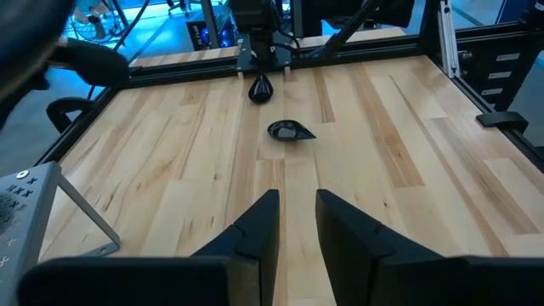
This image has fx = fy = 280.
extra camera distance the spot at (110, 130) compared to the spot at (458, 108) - 8.5 cm
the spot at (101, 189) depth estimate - 41.5 cm
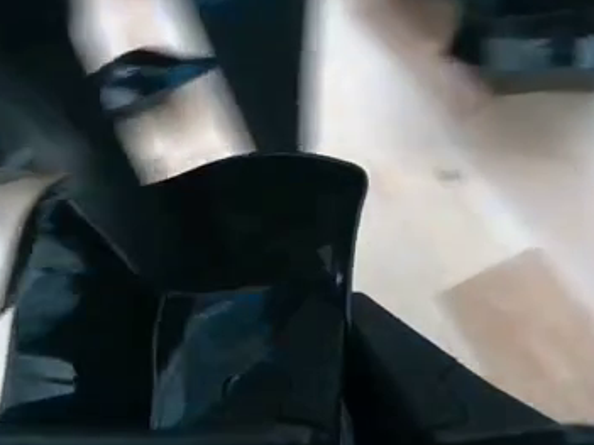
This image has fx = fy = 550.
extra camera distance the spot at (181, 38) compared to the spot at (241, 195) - 23.9 cm
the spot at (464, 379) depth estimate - 7.0 cm
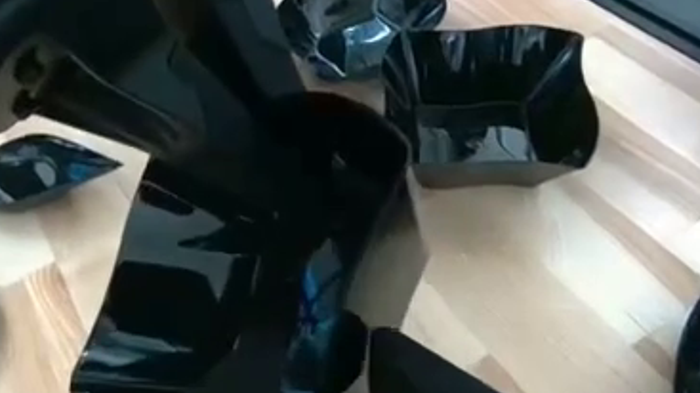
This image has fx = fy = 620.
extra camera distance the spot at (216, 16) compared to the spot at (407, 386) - 4.1 cm
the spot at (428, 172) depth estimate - 28.4 cm
